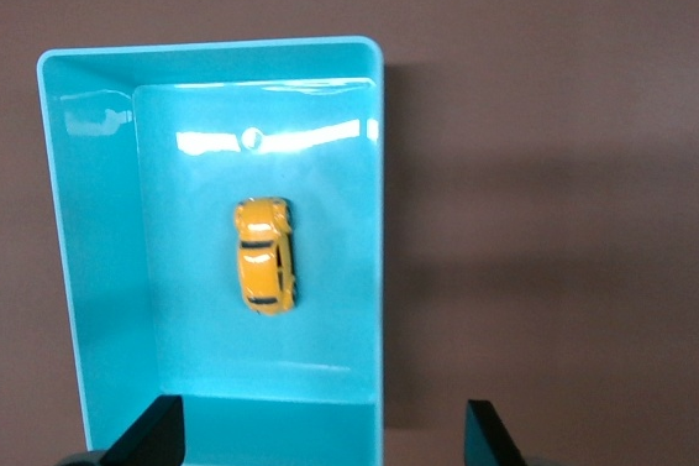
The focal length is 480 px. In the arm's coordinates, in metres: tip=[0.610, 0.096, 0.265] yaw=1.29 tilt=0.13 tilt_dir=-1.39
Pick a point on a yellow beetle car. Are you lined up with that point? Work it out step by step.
Yellow beetle car: pixel (262, 225)
Going straight down, the gripper lands at: (380, 270)
Offset right in the image: about -0.097 m
Offset up in the image: about 0.045 m
Image right, in the arm's axes = (cos(yaw), sin(yaw)) = (cos(1.29), sin(1.29)) = (0.277, 0.961)
Image up, in the arm's axes = (-sin(yaw), cos(yaw)) = (-0.961, 0.277)
Move = offset right * image right + offset up * image up = -0.097 * (0.277, 0.961) + 0.045 * (-0.961, 0.277) = (-0.070, -0.081) m
Goal = tip + move = (0.610, 0.096) + (-0.070, -0.081) = (0.540, 0.015) m
Length of the move = sqrt((-0.070)^2 + (-0.081)^2) = 0.107 m
Lined up (within 0.02 m)? 0.107 >= 0.02, so no
